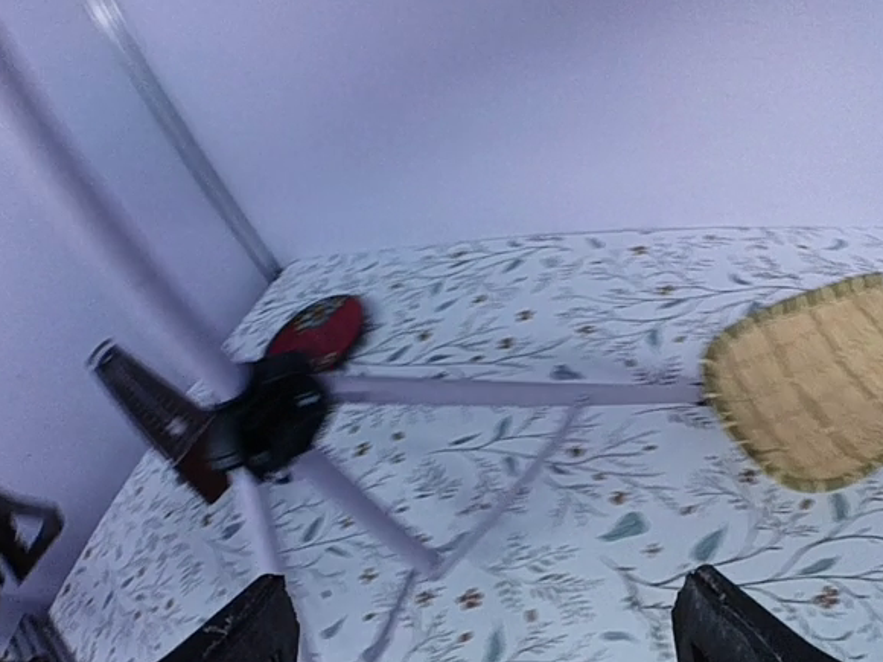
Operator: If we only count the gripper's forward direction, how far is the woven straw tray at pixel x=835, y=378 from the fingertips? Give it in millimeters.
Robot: 226 mm.
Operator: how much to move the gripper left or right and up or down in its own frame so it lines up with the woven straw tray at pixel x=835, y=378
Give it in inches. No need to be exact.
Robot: Right by 11 in and down by 3 in.
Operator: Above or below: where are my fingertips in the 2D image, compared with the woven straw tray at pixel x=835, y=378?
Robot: Below.
